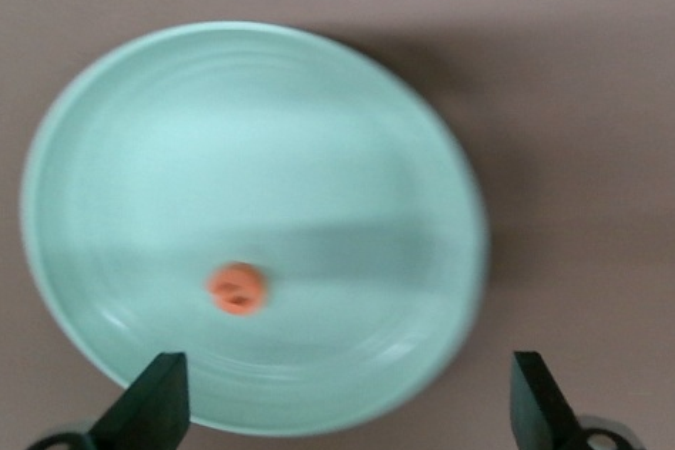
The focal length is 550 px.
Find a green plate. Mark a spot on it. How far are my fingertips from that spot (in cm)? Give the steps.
Where the fingertips would meet: pixel (351, 364), depth ≈ 16.4 cm
Green plate: pixel (218, 143), depth ≈ 24.9 cm
Ahead = object depth − fingertip depth = 24.9 − 16.4 = 8.5 cm
Right of the fingertips ≈ -6.5 cm
Down from the fingertips ≈ -6.8 cm
Straight-line distance = √(ahead² + right² + down²) = √(8.5² + (-6.5)² + (-6.8)²) = 12.7 cm
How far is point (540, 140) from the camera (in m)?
0.245
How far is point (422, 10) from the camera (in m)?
0.230
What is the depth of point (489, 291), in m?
0.270
